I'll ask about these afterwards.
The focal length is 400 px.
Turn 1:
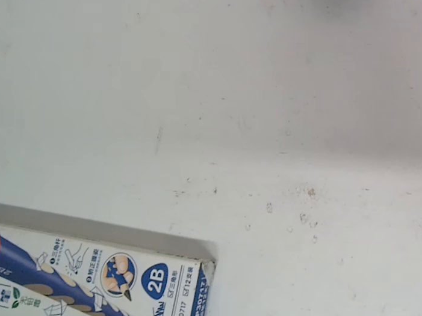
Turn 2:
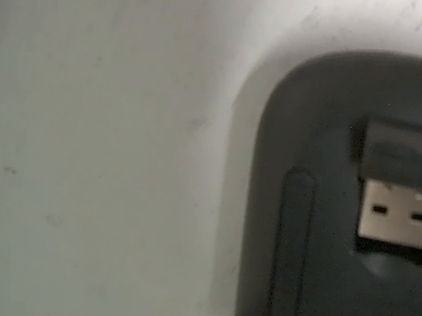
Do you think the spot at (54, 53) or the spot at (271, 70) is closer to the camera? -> the spot at (271, 70)
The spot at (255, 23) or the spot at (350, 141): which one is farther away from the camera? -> the spot at (255, 23)
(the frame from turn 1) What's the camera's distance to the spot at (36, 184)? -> around 0.33 metres
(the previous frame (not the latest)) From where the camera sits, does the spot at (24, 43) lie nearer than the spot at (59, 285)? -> no
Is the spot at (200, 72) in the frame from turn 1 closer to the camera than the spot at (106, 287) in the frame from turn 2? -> no
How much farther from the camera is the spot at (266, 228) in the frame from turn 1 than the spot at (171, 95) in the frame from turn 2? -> 0.16 metres
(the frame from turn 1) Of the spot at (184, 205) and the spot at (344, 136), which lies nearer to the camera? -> the spot at (344, 136)
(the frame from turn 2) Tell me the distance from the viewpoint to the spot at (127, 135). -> around 0.11 metres
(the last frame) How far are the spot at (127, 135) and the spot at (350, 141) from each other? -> around 0.06 metres
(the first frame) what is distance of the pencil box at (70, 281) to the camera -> around 0.29 metres
